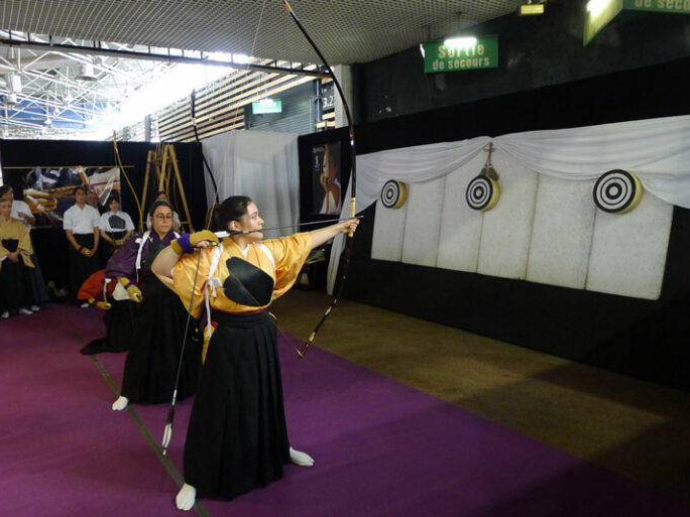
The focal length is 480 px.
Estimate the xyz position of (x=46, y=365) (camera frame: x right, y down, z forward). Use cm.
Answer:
(-218, 78, 342)

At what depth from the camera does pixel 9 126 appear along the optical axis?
16.8m

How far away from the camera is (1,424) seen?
2.47m

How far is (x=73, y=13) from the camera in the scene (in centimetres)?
386

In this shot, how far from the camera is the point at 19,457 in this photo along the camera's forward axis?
7.01ft

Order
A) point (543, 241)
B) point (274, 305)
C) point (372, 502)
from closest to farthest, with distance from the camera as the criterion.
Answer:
1. point (372, 502)
2. point (543, 241)
3. point (274, 305)

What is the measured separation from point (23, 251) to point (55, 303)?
0.98 meters

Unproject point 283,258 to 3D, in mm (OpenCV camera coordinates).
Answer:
(-236, 0, 1832)

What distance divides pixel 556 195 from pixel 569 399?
1.54 m

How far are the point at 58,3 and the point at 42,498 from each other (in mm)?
3592

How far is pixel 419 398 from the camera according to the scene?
2.76 m

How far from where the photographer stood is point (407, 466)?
2032mm

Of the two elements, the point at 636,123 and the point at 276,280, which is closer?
the point at 276,280

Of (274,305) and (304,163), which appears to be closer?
(274,305)

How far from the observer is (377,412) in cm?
258

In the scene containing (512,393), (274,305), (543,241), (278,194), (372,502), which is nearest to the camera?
(372,502)

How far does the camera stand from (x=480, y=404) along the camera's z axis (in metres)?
2.68

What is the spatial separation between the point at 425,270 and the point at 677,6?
8.84 feet

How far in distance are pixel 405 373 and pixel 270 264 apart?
174 centimetres

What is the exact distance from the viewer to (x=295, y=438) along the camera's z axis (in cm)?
226

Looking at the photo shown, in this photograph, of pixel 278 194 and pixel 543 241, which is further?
pixel 278 194

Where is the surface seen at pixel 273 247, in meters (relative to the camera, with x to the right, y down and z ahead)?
(-0.27, -0.04, 1.82)

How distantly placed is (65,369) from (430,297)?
307 cm
